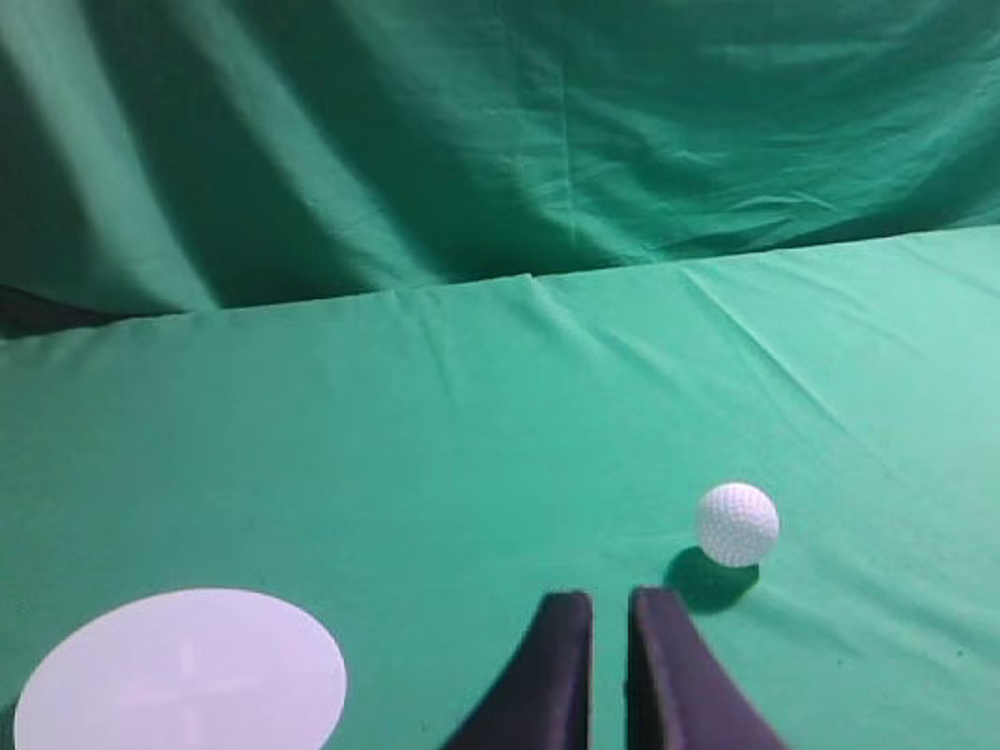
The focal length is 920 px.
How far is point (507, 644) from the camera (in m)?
0.398
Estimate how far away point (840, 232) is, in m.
0.872
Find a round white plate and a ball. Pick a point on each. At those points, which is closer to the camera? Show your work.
Round white plate: pixel (176, 709), depth ≈ 35.6 cm
Ball: pixel (737, 515), depth ≈ 42.3 cm
Comparison: 35.6 < 42.3
Answer: round white plate
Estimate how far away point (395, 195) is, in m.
0.729
